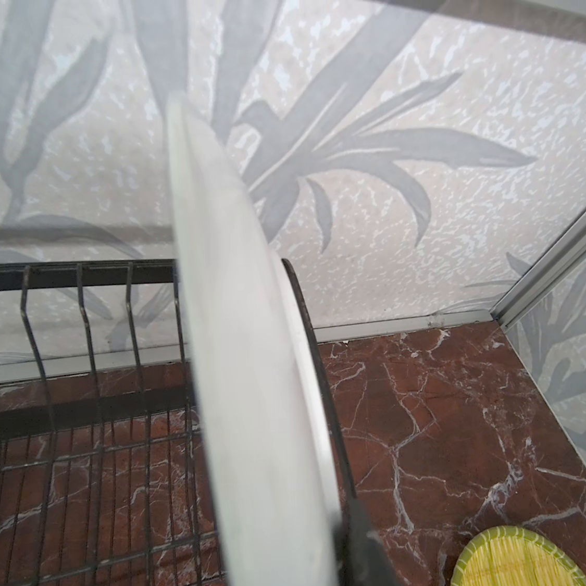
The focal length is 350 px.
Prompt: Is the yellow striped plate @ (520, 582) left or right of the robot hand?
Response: right

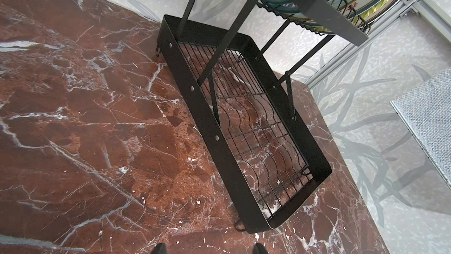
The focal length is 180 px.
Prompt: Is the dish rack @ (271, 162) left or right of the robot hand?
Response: right

